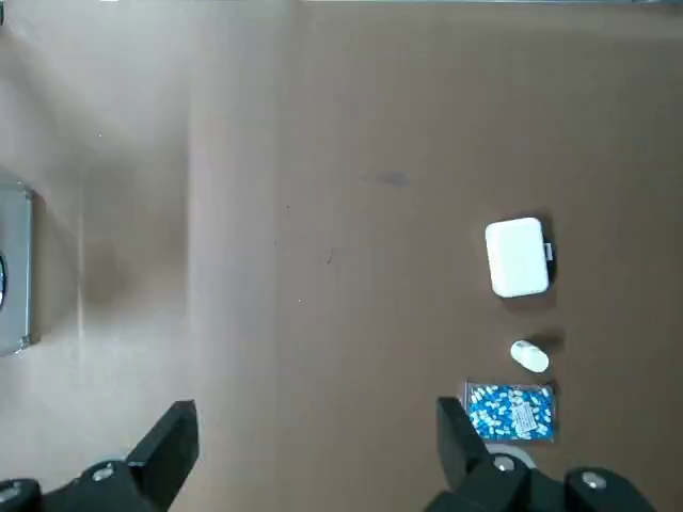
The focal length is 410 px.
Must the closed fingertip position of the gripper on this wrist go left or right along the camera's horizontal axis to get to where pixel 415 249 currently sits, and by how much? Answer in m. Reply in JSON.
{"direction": "right", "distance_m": 0.116}

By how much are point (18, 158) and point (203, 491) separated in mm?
575

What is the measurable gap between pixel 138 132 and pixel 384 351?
49.0cm

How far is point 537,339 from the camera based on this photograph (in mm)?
615

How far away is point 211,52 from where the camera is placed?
1.977 ft

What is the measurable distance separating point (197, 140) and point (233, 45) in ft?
0.49

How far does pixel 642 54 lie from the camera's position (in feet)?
1.96

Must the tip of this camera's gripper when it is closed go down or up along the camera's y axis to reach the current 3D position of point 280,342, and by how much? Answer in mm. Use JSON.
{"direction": "down", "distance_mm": 73}

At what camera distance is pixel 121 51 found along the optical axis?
1.982 feet

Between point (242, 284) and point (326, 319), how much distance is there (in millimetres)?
135

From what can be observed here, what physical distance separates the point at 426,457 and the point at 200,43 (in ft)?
2.31

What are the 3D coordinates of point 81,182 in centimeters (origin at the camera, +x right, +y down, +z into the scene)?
(-39.0, -11.2, 61.3)

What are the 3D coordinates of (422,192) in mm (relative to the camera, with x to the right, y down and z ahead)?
(116, -96, 608)

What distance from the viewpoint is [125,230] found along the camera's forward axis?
0.61 m

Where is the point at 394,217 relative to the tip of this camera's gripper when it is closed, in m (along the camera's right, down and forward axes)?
(0.084, -0.115, 0.454)

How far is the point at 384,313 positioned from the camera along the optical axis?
2.020 ft

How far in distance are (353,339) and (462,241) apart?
0.713 feet

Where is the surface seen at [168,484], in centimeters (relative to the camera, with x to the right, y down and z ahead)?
(-5.0, 6.5, 11.7)

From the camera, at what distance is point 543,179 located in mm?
606

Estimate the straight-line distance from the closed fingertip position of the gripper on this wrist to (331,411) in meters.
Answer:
0.50

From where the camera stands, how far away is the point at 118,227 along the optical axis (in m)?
0.61

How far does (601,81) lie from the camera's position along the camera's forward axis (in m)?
0.60
